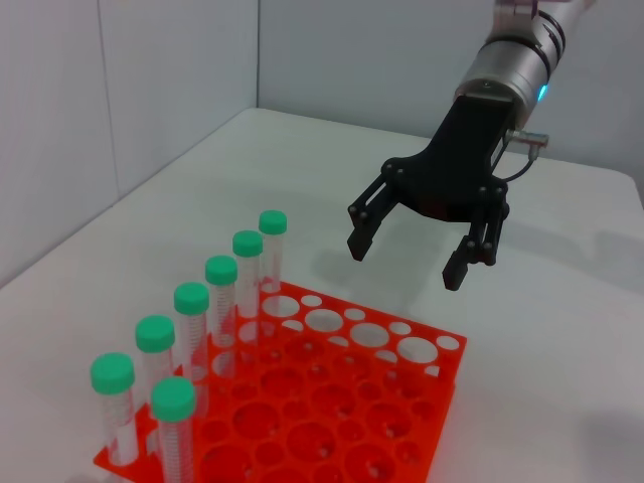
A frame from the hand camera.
[request] From this vantage point, how far off is the spot at <128, 177>?
[reply] 0.698m.
[request] Can you tell me whether the rack at <332, 401> or the spot at <609, 407> is closer to the camera?
[reply] The rack at <332, 401>.
[request] Which one is farther, camera-wise: the spot at <213, 118> or the spot at <325, 196>?
[reply] The spot at <213, 118>.
[request] If I'm looking through this camera, how far away is the spot at <436, 108>?
[reply] 0.943m.
[request] the depth at the spot at <640, 100>?
[reply] 0.867m.
[request] Give the depth of the spot at <183, 84> relative to the camera.
[reply] 0.775m.
